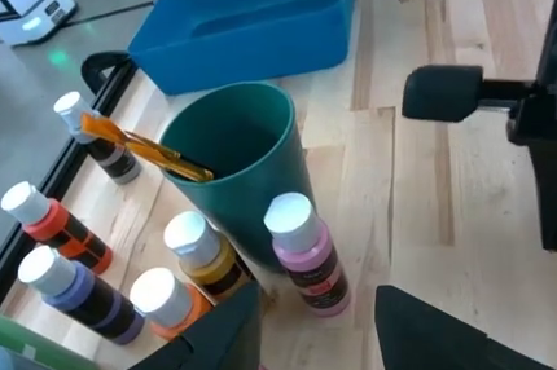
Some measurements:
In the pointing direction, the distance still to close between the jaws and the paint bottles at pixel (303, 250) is 11.5 centimeters.
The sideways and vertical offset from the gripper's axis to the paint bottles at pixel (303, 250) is 0.2 centimeters to the right and 3.4 centimeters down.
